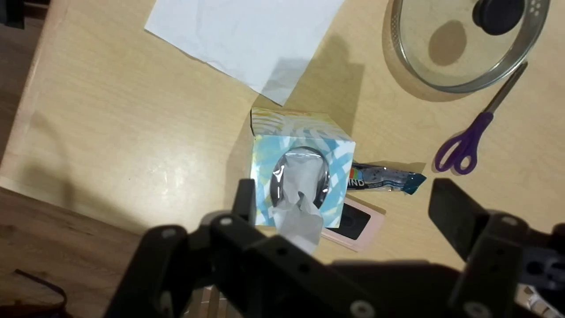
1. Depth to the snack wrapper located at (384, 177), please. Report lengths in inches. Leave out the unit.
20.0
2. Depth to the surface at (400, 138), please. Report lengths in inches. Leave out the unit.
19.8
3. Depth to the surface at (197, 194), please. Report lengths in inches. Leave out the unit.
19.5
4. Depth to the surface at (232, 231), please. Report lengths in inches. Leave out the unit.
4.3
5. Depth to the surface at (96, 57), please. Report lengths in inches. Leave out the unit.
16.0
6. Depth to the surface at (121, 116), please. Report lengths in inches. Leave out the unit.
17.2
